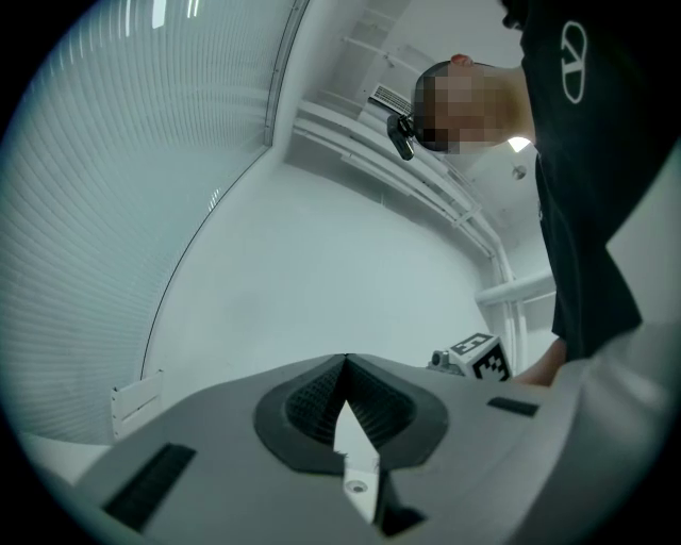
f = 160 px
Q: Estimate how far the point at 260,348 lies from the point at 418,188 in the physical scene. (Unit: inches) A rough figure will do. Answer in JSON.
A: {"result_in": 79}
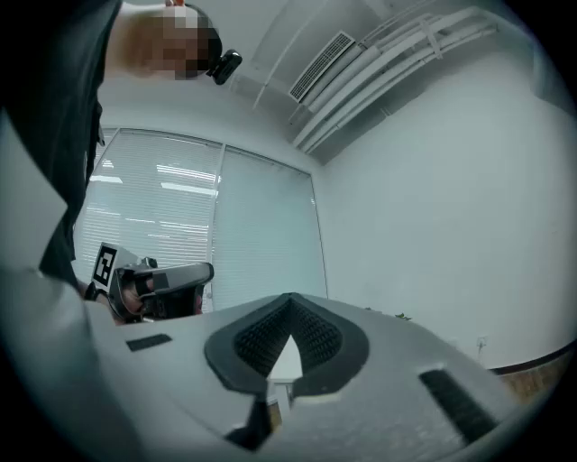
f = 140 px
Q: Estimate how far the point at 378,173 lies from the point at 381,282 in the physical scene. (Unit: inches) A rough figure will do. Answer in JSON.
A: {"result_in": 45}
